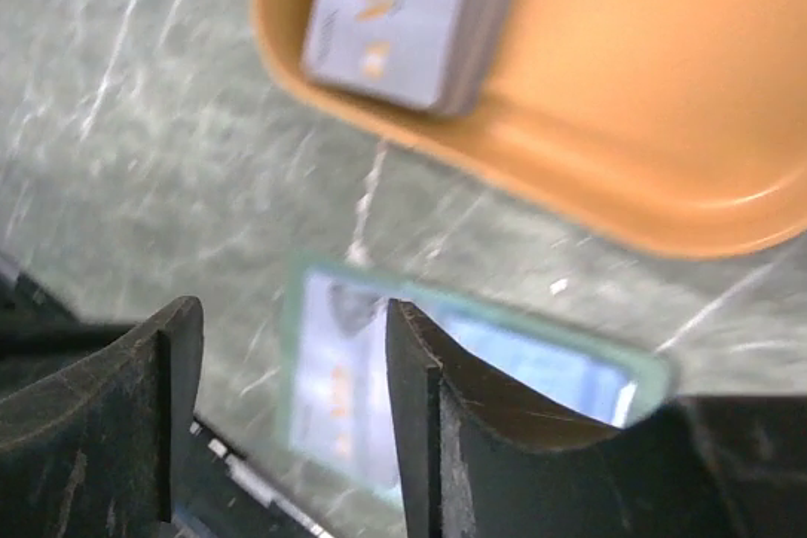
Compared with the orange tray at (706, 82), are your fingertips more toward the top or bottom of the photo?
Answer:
Bottom.
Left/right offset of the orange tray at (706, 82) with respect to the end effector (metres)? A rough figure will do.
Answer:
Right: 0.12 metres.
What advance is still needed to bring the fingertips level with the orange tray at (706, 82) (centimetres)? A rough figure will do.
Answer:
7 centimetres.
